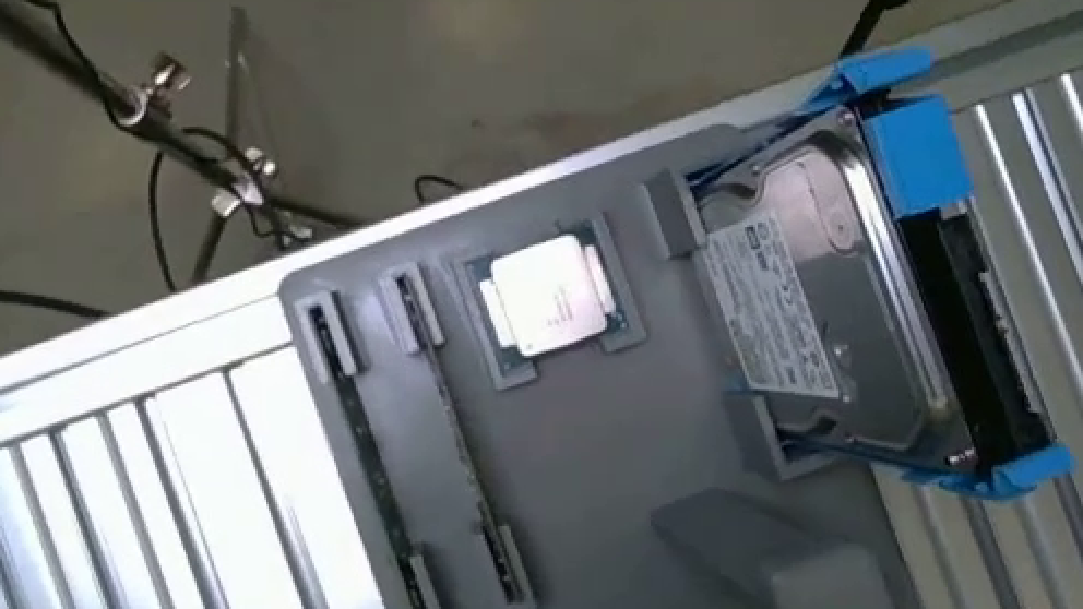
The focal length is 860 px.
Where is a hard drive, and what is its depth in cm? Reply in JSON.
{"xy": [802, 263], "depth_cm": 25.5}
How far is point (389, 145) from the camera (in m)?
1.23
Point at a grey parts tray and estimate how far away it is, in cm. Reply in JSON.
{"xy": [588, 435], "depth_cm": 35.7}
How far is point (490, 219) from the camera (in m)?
0.36
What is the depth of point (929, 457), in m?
0.23
